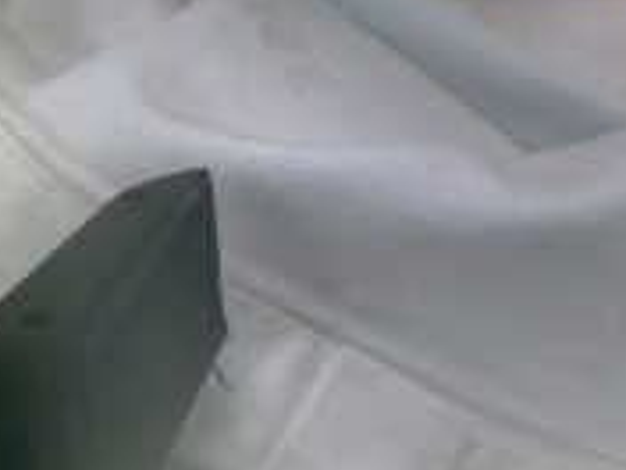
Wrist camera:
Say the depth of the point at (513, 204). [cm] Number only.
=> 10.5
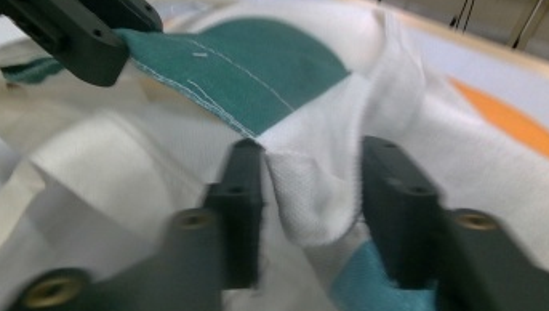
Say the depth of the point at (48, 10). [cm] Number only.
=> 9.6
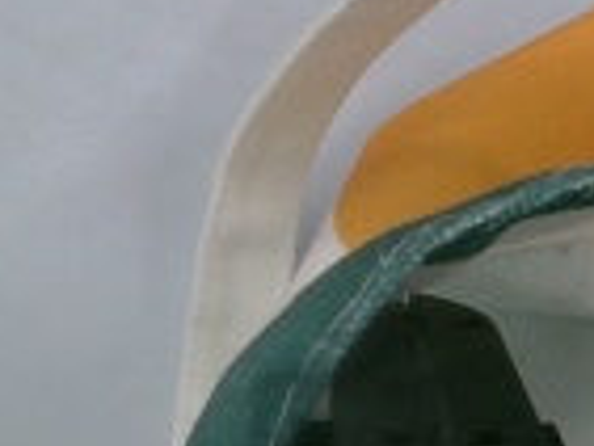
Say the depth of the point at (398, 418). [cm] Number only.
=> 8.6
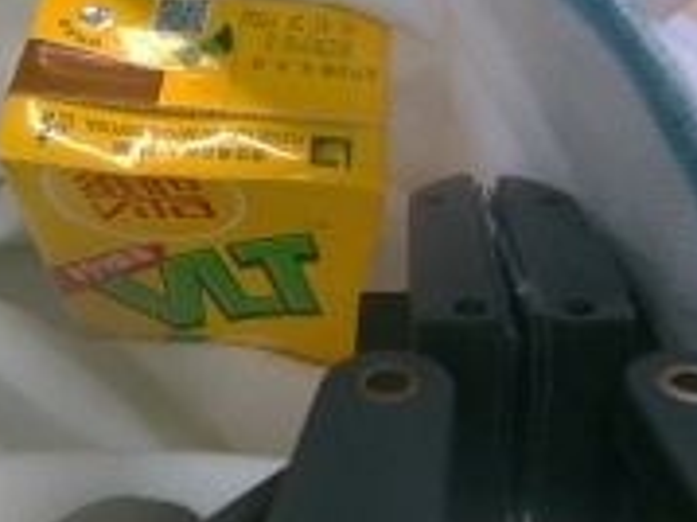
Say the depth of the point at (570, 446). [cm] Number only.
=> 7.8
